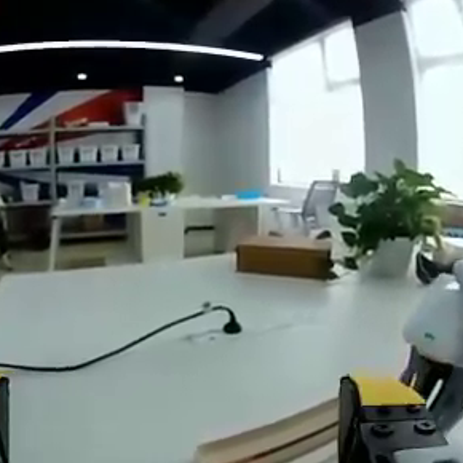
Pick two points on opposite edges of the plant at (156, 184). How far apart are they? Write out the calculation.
Actual span ≈ 50.1 cm
Opposite edges: (134, 188), (182, 181)
Span in the image = sqrt((182 - 134)^2 + (188 - 181)^2) = 49 px
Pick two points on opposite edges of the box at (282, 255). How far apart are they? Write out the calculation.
Actual span ≈ 28.3 cm
Opposite edges: (236, 251), (330, 260)
Span in the image = sqrt((330 - 236)^2 + (260 - 251)^2) = 94 px
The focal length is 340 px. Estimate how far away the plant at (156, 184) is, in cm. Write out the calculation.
Depth = focal length * actual span / span in the image = 340 * 50.1 / 49 = 347.6 cm
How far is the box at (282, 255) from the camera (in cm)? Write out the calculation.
Depth = focal length * actual span / span in the image = 340 * 28.3 / 94 = 102.4 cm
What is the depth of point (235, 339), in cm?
60.7
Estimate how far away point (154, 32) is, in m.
3.877
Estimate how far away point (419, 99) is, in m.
2.325
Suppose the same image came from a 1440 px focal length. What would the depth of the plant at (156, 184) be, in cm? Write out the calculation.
Depth = focal length * actual span / span in the image = 1440 * 50.1 / 49 = 1472.3 cm
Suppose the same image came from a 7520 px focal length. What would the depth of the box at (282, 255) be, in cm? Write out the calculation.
Depth = focal length * actual span / span in the image = 7520 * 28.3 / 94 = 2264.0 cm
